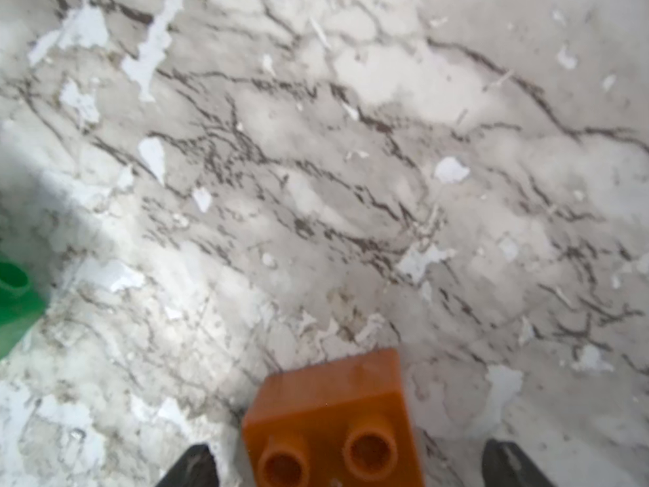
Which way and how far, on each of its three axes, should the hand travel to reach the orange brick at (337, 464)? (Unit: cm) Answer: 0.1 cm left, 1.3 cm up, 0.8 cm back
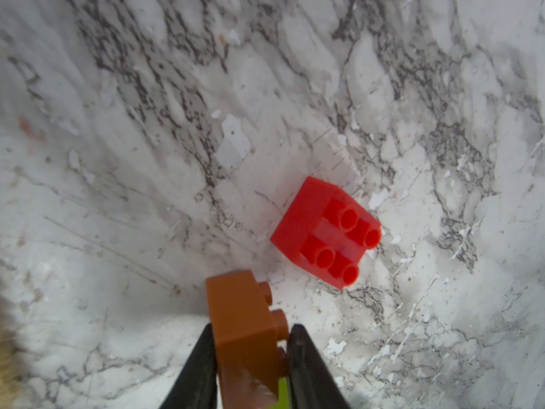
Which way and how far, on each of its three axes, should the hand travel to reach the square orange plastic studded brick at (240, 313)? (Unit: cm) Answer: 0.4 cm left, 1.9 cm up, 0.6 cm back
